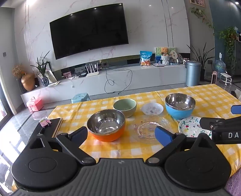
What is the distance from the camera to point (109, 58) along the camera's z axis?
67.71 inches

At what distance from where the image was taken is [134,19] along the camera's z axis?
141.2 centimetres

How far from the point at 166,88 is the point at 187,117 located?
131.1cm

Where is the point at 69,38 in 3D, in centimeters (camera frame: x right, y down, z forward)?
(-78.4, -95.9, 141.5)

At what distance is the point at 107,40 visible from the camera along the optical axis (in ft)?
4.856

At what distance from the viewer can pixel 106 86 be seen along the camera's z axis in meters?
1.644

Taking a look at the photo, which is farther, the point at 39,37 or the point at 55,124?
the point at 39,37

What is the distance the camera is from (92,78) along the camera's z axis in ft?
5.183

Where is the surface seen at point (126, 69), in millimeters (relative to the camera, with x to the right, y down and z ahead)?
(89, -467, 1617)

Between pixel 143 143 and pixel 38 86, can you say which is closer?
pixel 143 143

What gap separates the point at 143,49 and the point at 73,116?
1.567m

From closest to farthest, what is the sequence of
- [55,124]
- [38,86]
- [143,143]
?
[143,143]
[55,124]
[38,86]

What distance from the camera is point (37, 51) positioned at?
1487 millimetres

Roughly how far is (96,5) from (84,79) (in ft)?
4.008

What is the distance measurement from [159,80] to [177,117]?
1.375 meters

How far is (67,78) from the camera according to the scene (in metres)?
1.791

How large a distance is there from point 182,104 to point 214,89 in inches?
16.45

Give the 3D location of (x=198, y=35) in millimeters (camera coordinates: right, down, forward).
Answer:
(1490, -1258, 1495)

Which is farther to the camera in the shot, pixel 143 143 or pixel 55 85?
pixel 55 85

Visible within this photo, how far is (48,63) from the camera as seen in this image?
64.29 inches

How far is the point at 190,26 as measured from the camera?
4.690 ft

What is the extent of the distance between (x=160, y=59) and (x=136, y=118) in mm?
1581

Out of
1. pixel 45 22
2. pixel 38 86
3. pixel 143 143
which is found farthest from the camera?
pixel 38 86
